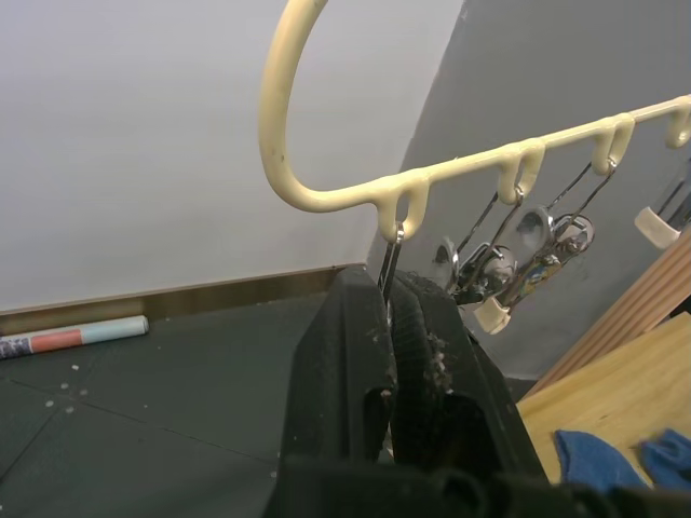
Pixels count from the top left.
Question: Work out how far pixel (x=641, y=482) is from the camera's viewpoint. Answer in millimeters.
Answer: About 320 millimetres from the camera.

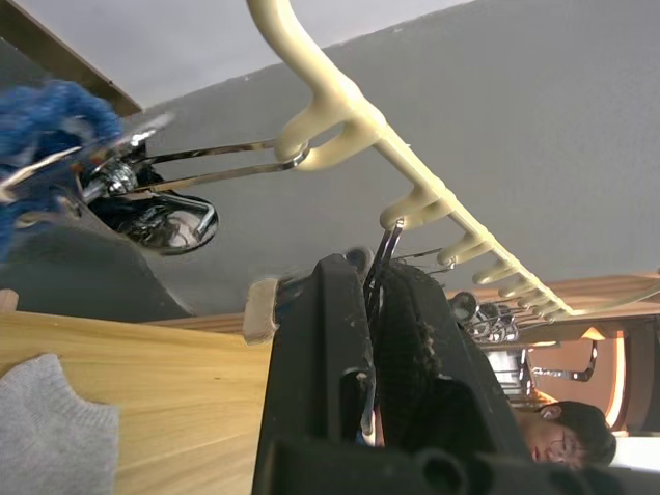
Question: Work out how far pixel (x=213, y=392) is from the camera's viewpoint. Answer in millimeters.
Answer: About 310 millimetres from the camera.

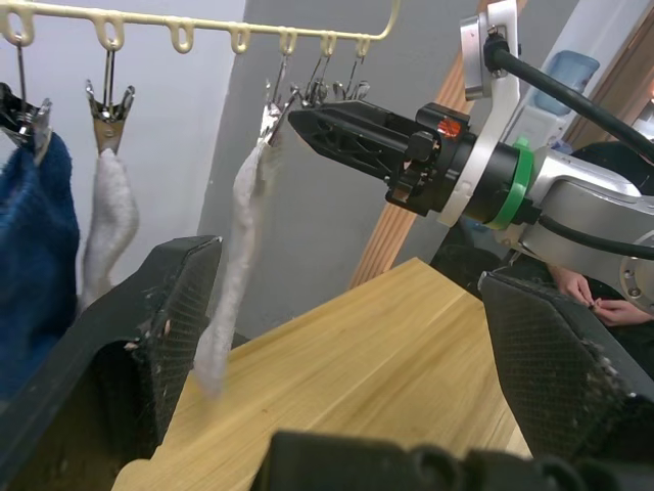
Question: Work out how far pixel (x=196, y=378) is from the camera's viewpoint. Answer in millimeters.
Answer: About 288 millimetres from the camera.

